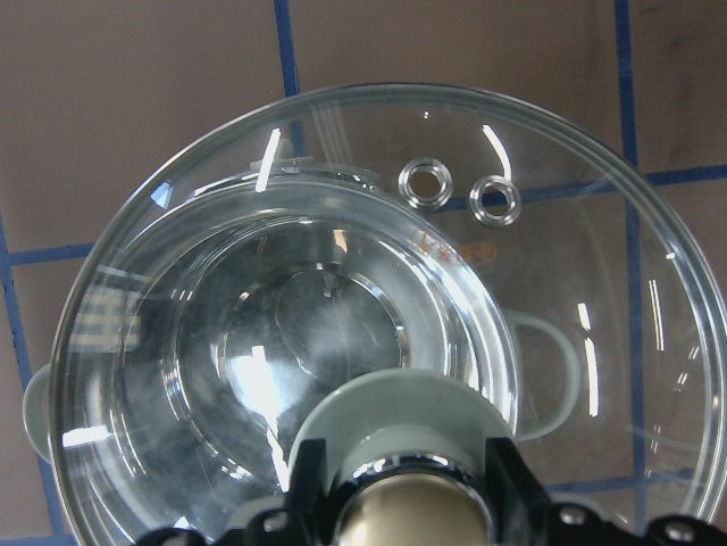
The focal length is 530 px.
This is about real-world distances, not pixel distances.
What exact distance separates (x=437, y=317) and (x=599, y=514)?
17.0cm

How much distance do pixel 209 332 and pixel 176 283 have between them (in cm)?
4.4

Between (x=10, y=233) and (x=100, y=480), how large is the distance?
291 mm

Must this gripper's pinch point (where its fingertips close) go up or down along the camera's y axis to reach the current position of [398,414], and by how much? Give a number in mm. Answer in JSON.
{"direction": "up", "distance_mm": 19}

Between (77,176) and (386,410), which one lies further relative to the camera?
(77,176)

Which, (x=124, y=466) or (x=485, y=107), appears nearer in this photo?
(x=485, y=107)

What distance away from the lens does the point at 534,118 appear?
0.17 m

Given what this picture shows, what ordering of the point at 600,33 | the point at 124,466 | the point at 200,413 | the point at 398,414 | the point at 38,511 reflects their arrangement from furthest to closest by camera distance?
the point at 38,511
the point at 600,33
the point at 200,413
the point at 124,466
the point at 398,414

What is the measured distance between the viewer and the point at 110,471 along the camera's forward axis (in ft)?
0.65

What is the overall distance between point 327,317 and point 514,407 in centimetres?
10.7

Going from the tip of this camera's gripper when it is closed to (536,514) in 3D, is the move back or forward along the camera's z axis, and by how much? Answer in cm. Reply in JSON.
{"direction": "back", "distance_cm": 4.5}

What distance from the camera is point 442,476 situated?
5.12 inches

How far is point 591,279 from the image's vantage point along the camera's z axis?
0.37 metres

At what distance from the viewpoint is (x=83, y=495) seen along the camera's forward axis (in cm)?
18.8

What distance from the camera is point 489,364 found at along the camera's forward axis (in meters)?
0.27

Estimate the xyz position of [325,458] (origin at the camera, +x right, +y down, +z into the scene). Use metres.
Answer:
(-0.013, 0.053, 0.147)

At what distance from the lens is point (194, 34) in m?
0.38

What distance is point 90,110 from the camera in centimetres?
38.6

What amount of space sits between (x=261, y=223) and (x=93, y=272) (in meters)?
0.07

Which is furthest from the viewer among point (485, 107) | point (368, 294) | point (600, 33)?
point (600, 33)

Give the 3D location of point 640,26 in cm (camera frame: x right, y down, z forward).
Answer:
(19.2, -17.3, 37.2)

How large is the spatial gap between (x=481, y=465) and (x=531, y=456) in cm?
30.3

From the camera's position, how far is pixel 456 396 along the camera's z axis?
153mm

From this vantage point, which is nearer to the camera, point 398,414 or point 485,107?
point 398,414

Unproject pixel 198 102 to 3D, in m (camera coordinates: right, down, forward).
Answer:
(-0.126, -0.122, 0.384)

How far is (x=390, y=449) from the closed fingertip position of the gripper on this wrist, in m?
0.03

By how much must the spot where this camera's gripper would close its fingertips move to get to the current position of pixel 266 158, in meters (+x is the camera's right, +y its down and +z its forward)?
(-0.048, -0.100, 0.029)
